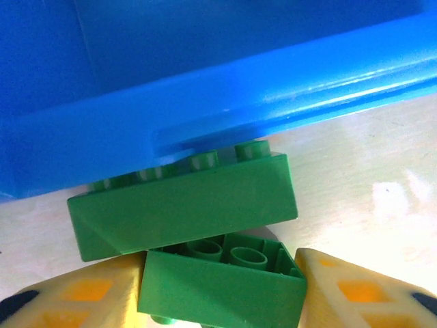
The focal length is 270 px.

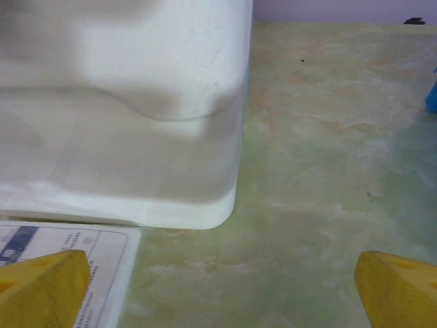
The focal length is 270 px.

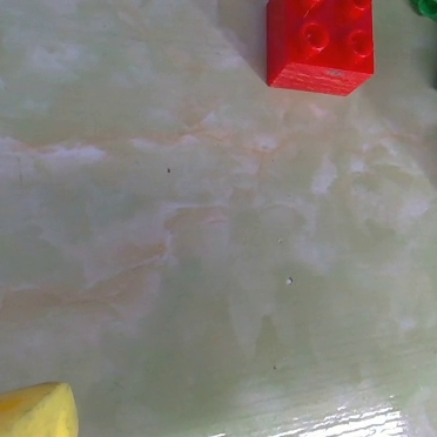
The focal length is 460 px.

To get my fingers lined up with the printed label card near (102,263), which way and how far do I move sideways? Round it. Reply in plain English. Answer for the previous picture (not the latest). Looks like 7 centimetres to the left.
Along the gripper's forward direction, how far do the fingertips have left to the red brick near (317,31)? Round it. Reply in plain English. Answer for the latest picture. Close to 9 centimetres.
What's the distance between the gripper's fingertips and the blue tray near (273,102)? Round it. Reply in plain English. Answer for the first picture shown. 6 centimetres from the fingertips.
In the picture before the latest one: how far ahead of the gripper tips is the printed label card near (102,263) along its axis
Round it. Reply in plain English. About 3 centimetres along the axis.
